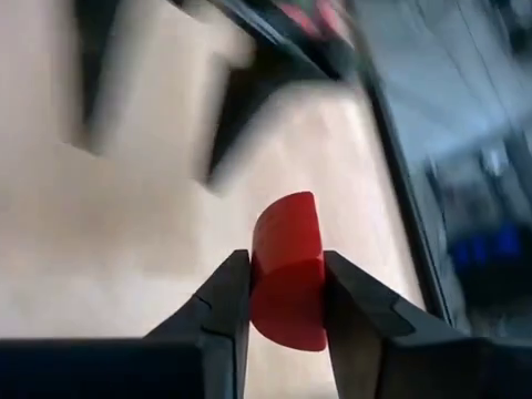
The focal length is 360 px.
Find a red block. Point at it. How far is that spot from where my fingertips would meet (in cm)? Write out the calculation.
Where the fingertips would meet: pixel (286, 263), depth: about 10.9 cm
Red block: pixel (288, 272), depth: about 8.8 cm
Forward = object depth - fingertip depth = 8.8 - 10.9 = -2.1 cm
Right of the fingertips: about -0.2 cm
Down from the fingertips: about -0.1 cm
Distance = sqrt(forward^2 + right^2 + down^2) = sqrt((-2.1)^2 + (-0.2)^2 + (-0.1)^2) = 2.1 cm
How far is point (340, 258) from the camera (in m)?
0.10
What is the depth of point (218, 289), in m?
0.08
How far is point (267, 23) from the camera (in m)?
0.17
